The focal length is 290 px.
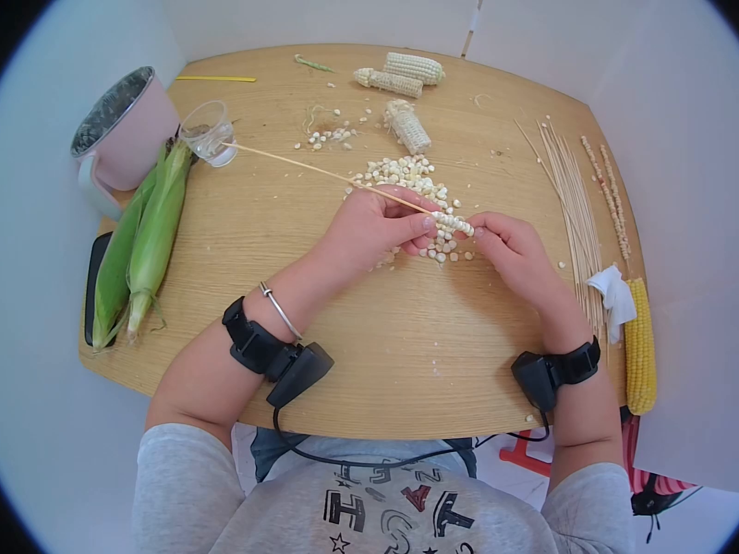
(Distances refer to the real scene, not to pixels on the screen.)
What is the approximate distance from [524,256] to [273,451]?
0.43m

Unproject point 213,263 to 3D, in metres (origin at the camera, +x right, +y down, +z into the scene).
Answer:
(-0.184, -0.017, 0.299)

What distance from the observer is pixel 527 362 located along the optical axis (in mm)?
250

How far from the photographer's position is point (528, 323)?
11.45 inches

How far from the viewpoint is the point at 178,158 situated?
0.30 meters

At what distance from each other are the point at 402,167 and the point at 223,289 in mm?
253

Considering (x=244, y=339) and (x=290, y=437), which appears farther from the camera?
(x=290, y=437)

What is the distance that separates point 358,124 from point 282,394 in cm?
34.3

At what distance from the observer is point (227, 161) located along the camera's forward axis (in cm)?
33.2

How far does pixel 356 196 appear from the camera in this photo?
231 mm

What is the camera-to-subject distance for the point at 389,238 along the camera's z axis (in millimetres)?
230

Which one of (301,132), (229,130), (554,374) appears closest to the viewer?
(554,374)

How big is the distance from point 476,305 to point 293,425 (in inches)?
9.26

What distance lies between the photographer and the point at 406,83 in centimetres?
35.0

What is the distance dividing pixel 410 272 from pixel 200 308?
24.2cm

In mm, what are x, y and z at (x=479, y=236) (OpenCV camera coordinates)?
(106, -39, 259)

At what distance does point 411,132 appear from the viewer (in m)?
0.32

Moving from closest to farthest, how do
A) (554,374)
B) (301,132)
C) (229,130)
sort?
(554,374), (229,130), (301,132)

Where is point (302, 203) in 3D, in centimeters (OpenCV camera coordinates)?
(-7.9, -8.6, 32.0)

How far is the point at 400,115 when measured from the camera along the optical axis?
0.32 m

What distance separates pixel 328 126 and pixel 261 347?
0.30 meters

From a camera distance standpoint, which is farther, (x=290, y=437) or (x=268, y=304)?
(x=290, y=437)

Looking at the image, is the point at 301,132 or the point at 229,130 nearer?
the point at 229,130
